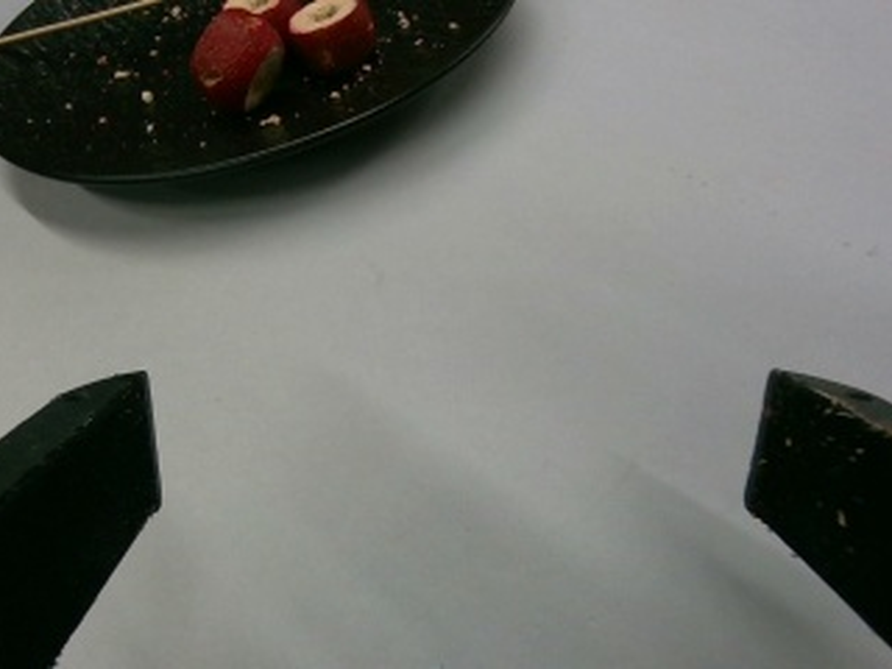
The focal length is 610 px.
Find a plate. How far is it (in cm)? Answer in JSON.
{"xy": [93, 115], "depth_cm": 21.5}
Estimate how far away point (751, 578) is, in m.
0.11
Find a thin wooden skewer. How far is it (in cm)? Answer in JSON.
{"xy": [37, 32], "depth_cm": 24.9}
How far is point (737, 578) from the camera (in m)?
0.11
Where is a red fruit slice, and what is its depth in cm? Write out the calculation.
Pixel: (238, 57)
Endpoints: (197, 42), (274, 80)
Span in pixels = sqrt((274 - 197)^2 + (80 - 42)^2) = 86 px
Physical span: about 2.5 cm
Distance = focal length * physical span / span in pixels = 610 * 2.5 / 86 = 17.7 cm
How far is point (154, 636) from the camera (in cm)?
11.8
